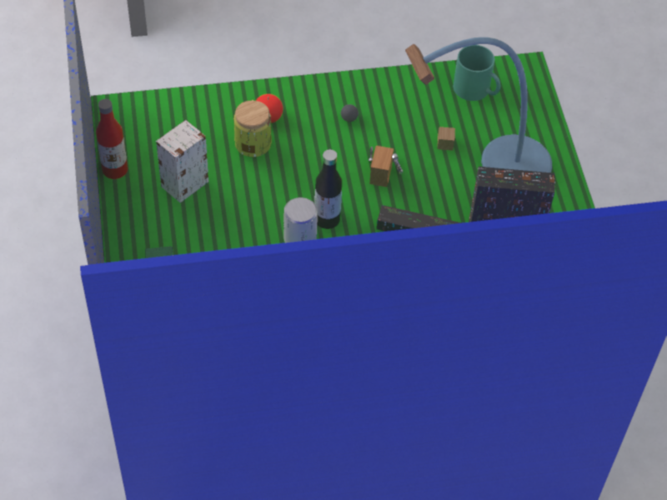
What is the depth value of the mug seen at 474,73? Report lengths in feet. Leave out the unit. 11.2
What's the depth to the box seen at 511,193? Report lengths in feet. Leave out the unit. 10.1
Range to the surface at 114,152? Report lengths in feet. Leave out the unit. 10.6
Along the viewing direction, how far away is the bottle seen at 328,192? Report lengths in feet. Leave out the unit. 10.3
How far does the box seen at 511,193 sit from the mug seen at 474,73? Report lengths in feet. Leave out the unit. 1.5
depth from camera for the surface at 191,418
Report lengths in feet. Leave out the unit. 9.5
